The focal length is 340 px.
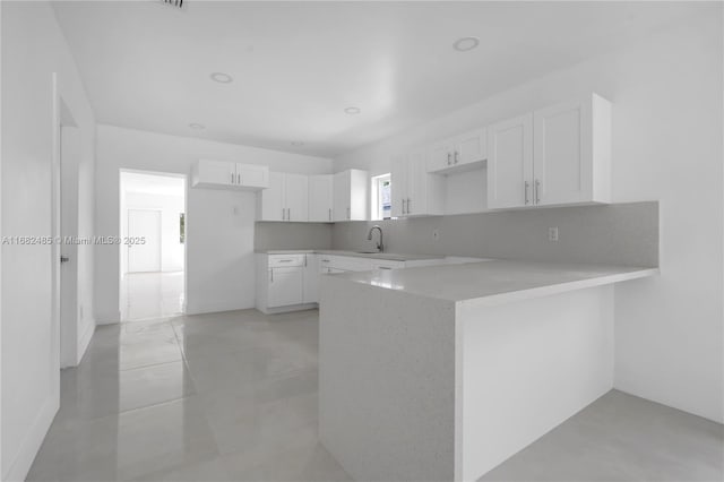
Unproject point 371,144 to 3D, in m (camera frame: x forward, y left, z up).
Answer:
(5.19, -0.14, 1.46)

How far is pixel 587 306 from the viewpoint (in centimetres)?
235

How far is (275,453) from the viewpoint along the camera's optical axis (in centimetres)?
176

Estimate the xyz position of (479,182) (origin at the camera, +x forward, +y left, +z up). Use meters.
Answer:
(3.55, -1.21, 0.60)

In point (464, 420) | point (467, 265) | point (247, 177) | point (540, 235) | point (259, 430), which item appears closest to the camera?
point (464, 420)

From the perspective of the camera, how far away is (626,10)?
7.04 ft

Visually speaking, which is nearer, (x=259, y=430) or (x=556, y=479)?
(x=556, y=479)

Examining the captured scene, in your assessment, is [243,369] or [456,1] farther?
[243,369]

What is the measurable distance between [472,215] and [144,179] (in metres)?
7.52

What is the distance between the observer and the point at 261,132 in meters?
4.65

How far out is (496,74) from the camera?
295 centimetres

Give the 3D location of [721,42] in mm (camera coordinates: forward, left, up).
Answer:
(2096, -2187, 1209)

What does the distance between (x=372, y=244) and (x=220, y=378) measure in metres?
2.95

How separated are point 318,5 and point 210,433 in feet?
8.53

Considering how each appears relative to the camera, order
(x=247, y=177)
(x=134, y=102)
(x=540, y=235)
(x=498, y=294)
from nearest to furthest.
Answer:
(x=498, y=294), (x=540, y=235), (x=134, y=102), (x=247, y=177)

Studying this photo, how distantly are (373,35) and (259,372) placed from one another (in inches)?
107

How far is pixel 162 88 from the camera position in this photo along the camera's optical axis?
3.26 m

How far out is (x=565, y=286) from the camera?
60.4 inches

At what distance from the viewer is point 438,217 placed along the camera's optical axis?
4.08 meters

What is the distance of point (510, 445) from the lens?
1739 millimetres

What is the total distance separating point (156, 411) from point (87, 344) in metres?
1.96

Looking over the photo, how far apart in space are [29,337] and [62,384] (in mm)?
1173

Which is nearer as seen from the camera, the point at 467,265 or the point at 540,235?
the point at 467,265
